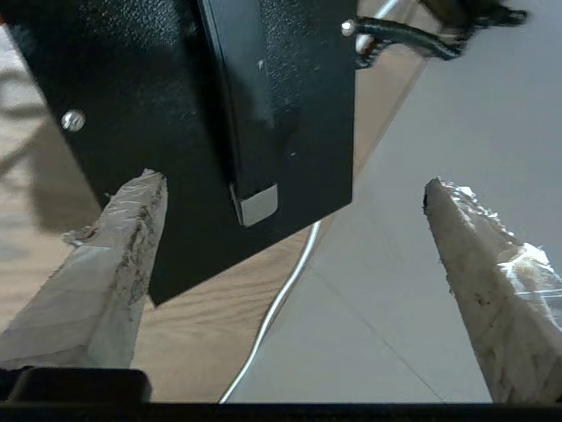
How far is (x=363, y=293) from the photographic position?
51.4cm

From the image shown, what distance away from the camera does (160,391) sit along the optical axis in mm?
550

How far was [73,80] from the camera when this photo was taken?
16.0 centimetres

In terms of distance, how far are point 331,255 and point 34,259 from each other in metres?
0.373

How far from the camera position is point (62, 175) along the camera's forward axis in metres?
0.316

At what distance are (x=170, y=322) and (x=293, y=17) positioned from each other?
0.409 meters

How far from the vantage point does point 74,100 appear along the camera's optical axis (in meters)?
0.164

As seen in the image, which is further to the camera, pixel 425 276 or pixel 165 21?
pixel 425 276

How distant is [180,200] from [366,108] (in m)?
0.346

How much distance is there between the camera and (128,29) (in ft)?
0.533

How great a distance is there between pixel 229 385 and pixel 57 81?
2.042 ft

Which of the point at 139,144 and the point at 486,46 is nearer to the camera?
the point at 139,144

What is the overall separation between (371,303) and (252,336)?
0.727 ft

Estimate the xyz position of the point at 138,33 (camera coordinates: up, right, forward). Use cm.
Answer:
(7.9, -6.4, 16.6)

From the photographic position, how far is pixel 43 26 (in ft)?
0.473

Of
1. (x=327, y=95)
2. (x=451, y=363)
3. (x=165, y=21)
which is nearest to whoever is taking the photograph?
(x=165, y=21)

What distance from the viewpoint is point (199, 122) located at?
7.98 inches

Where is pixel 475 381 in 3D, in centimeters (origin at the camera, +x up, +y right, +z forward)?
(-18.0, 20.3, 40.2)

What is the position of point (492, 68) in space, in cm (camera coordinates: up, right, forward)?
(16.2, 24.0, 43.8)

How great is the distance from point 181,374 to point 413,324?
34.5cm

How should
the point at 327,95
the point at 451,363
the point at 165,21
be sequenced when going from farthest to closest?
the point at 451,363 > the point at 327,95 > the point at 165,21

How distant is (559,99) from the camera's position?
388mm
